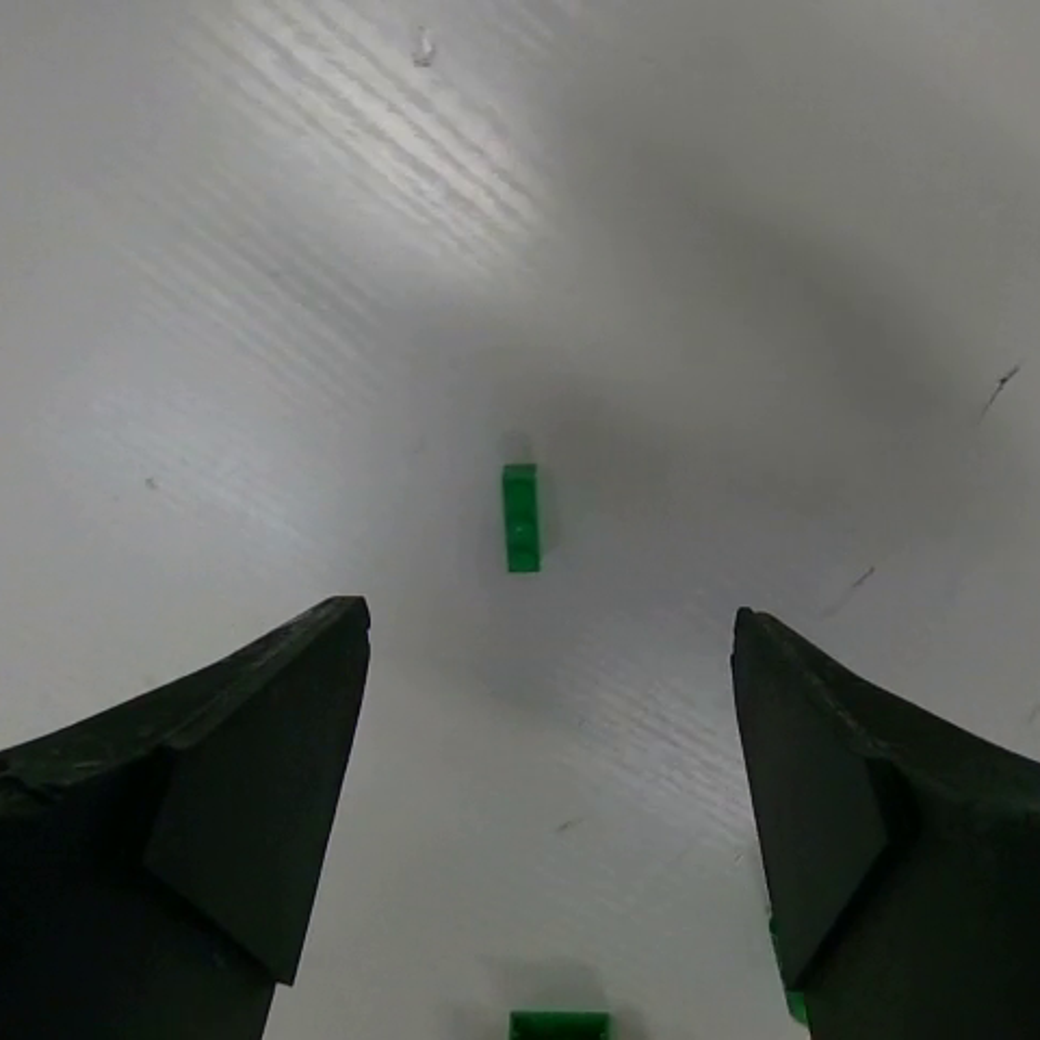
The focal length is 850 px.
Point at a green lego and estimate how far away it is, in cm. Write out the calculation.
Pixel: (518, 477)
Edge pixels: (518, 464), (524, 572)
Size in the image = √((524 - 518)² + (572 - 464)²) = 108 px
Actual size ≈ 2.6 cm
Depth = focal length × actual size / size in the image = 850 × 2.6 / 108 = 20.5 cm
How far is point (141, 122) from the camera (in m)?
0.173
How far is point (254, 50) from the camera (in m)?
0.168
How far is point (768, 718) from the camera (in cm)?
11.8
